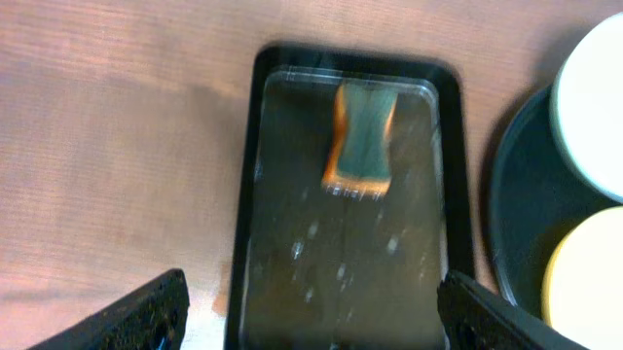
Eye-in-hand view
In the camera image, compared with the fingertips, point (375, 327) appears lower.
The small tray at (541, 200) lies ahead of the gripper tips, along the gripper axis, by 19 centimeters.
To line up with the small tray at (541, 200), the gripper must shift right.
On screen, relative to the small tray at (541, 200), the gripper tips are lower.
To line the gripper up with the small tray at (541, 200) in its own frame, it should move 22 centimeters to the right and 8 centimeters down.
